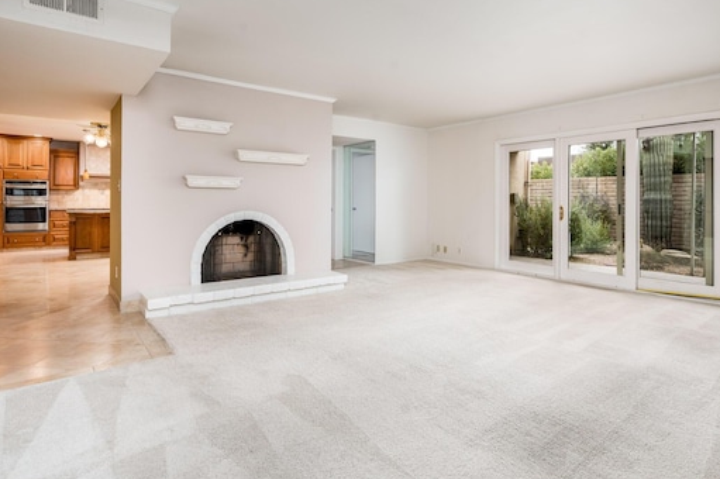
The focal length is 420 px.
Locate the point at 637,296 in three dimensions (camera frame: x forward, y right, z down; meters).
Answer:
(5.26, 3.27, 0.67)

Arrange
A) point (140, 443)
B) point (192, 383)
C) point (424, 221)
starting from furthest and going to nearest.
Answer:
point (424, 221) → point (192, 383) → point (140, 443)

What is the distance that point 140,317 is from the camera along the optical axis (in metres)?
3.96

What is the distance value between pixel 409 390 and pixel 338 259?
18.4 feet

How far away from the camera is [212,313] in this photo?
4.12 m

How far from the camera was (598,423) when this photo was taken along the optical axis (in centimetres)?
221

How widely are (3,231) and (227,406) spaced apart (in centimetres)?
965

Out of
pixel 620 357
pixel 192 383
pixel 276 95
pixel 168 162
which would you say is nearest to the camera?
pixel 192 383

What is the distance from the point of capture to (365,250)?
8.47 metres

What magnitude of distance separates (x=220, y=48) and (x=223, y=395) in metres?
3.05

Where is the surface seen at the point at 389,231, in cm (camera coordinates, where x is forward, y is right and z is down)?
(753, 50, -14)

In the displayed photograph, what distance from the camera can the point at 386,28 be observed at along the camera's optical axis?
3.48 meters

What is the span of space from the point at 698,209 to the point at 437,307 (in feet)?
10.8

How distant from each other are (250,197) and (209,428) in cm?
333

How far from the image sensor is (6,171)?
340 inches

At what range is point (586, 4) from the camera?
123 inches

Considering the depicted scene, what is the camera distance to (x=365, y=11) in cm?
317

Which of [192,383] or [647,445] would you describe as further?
[192,383]

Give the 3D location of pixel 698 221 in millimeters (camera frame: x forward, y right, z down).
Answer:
(5099, 3848, -206)

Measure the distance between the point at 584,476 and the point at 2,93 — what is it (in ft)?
17.7

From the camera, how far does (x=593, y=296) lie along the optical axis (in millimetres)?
5184

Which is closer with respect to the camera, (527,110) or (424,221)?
(527,110)

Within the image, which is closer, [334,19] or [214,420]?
[214,420]
